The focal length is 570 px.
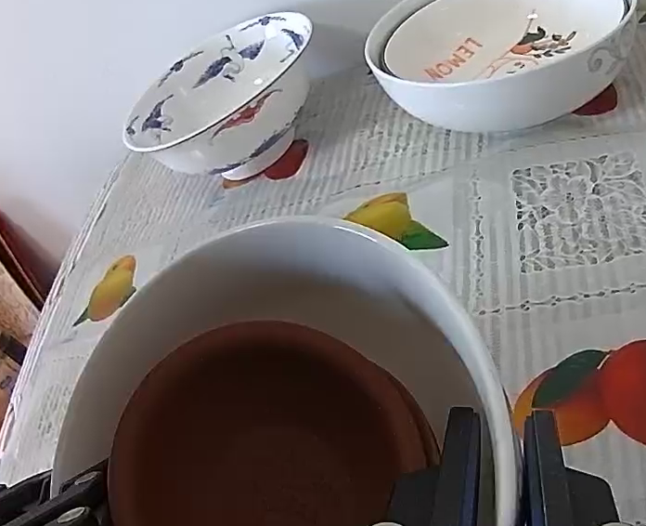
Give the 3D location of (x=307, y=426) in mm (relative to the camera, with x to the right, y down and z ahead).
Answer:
(-5, 38, 131)

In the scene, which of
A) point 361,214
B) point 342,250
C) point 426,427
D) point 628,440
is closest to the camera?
point 426,427

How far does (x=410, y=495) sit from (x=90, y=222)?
56.0 centimetres

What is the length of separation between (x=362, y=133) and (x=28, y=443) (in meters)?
0.371

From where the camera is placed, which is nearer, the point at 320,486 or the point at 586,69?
the point at 320,486

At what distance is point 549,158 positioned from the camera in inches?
12.96

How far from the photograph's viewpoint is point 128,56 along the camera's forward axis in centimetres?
57.5

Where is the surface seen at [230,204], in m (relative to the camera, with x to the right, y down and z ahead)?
(-0.077, -0.047, 0.466)

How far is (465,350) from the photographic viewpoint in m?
0.105

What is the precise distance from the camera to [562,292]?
0.274m

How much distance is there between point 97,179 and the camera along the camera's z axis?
712 mm

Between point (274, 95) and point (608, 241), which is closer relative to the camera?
point (608, 241)

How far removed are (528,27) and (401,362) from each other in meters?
0.388

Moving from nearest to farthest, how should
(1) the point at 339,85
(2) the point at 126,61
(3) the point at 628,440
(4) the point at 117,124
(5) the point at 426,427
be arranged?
(5) the point at 426,427 < (3) the point at 628,440 < (1) the point at 339,85 < (2) the point at 126,61 < (4) the point at 117,124

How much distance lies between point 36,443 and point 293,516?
369mm

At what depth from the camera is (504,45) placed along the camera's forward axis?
0.426 metres

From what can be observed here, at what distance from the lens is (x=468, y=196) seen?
1.117ft

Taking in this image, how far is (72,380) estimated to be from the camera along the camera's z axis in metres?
0.425

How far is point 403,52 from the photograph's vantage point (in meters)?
0.418

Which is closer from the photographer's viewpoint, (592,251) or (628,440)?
(628,440)

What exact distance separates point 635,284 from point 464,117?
151mm

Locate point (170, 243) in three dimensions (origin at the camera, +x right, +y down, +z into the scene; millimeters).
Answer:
(-130, -16, 469)

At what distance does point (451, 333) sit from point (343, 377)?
1.07 inches
